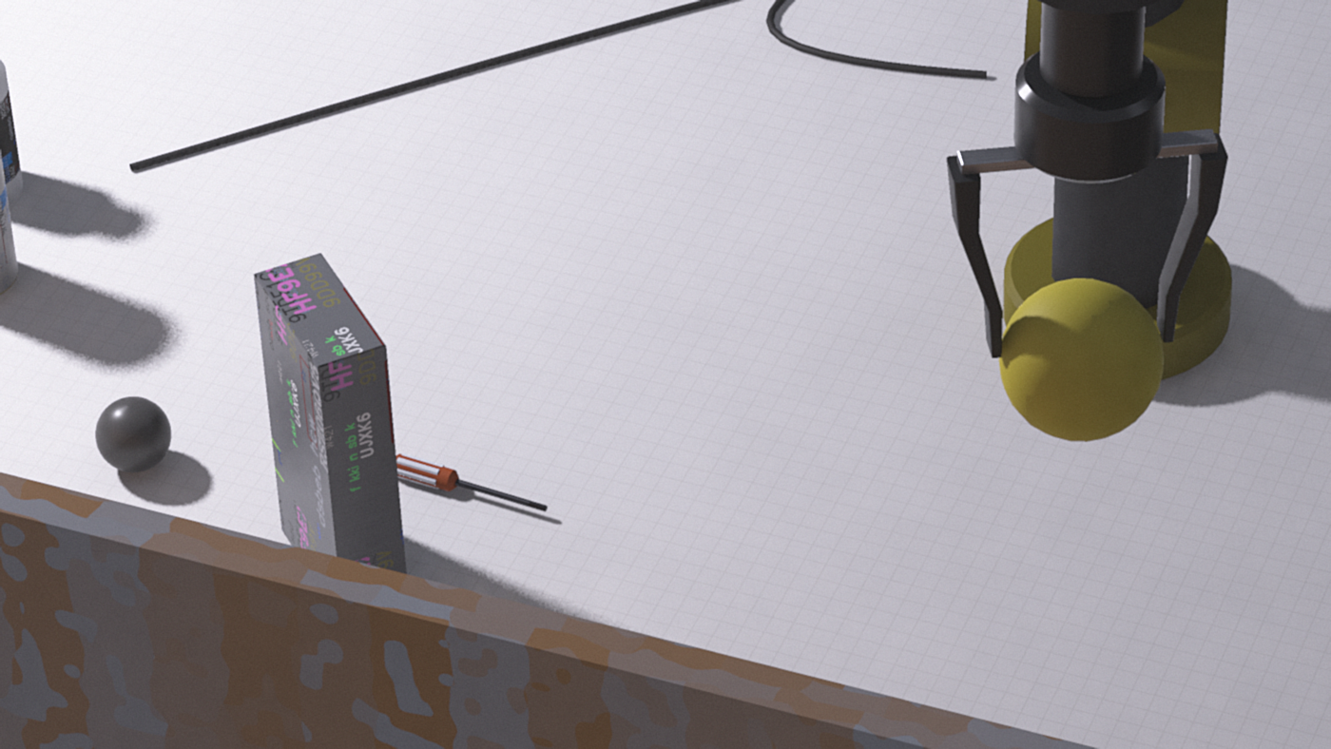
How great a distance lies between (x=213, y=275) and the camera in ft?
9.247

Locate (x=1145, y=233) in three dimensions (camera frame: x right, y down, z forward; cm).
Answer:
(26.9, -7.9, 267.6)

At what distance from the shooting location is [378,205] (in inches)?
112.80

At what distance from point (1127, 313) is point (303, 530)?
0.608 meters

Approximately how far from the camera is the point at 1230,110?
2.911 m

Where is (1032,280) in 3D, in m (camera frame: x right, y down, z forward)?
(0.211, -0.054, 2.735)

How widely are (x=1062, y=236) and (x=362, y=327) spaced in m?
0.443

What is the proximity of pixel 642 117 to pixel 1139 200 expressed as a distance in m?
0.389

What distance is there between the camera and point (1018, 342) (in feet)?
7.087

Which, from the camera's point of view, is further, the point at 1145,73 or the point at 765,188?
the point at 765,188

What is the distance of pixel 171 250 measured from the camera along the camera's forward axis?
9.311ft

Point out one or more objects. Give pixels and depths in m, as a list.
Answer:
- box [329,416]: 2.486 m

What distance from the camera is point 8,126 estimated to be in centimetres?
285.0

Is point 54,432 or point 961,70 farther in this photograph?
point 961,70

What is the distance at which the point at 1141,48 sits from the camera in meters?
2.077

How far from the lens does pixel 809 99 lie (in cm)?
293.4

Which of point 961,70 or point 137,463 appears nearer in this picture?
point 137,463

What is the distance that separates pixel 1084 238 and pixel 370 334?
44.3cm
